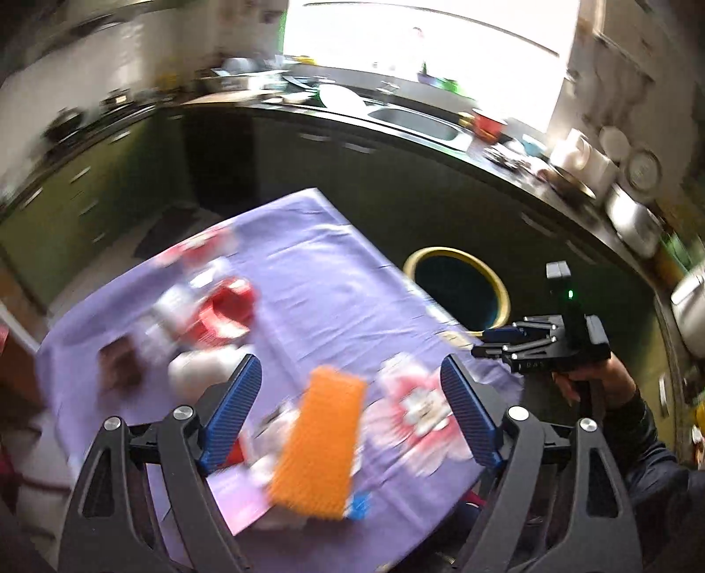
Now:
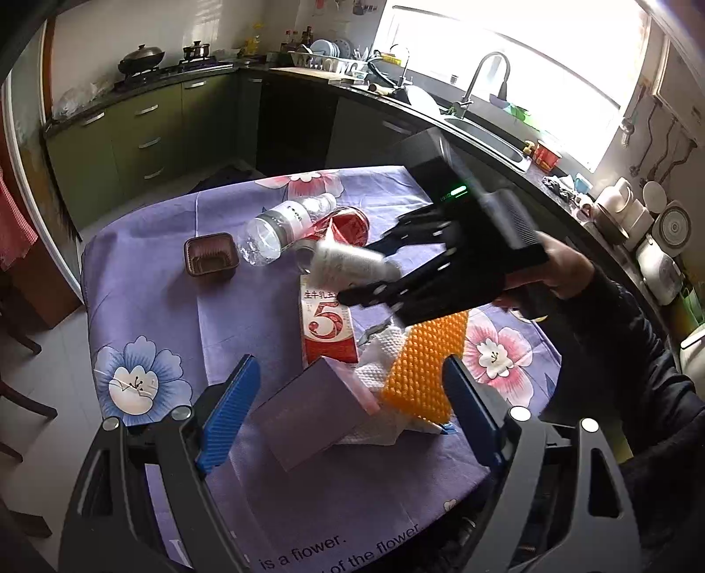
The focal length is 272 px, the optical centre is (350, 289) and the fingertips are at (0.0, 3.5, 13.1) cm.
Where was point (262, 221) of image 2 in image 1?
[147, 322]
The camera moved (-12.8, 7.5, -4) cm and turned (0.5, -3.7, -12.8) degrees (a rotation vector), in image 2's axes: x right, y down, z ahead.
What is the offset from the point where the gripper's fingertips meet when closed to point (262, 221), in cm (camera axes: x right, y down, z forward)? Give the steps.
Match in image 1: (147, 322)
Lens distortion: too large to triangulate
Depth ≈ 32.4 cm
Right of the camera ≈ -11.1 cm
Down from the camera ≈ -8.5 cm
Offset = (right, down, depth) - fingertips = (-11.1, -8.5, 32.4) - (0.0, 3.5, 13.1) = (-11.1, -12.0, 19.3) cm
Between the fingers? no
